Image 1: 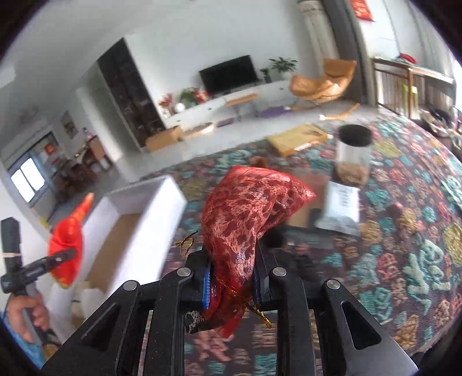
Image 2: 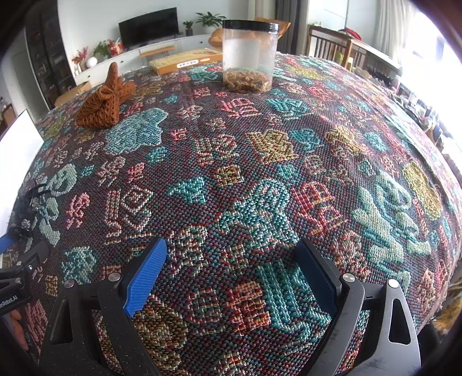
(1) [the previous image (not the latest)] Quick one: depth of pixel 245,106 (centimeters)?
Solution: Approximately 258 cm
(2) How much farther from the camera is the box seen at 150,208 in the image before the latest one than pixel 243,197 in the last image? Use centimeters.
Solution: 22 cm
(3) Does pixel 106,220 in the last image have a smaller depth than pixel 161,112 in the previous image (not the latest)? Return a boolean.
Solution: True
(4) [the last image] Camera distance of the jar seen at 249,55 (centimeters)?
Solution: Approximately 20 cm
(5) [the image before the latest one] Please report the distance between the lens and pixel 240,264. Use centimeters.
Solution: Approximately 8 cm
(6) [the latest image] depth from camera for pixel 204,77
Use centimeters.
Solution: Approximately 28 cm
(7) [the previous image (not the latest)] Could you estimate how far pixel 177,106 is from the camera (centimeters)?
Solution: Approximately 275 cm
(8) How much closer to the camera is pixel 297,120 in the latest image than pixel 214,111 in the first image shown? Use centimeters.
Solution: 249 cm
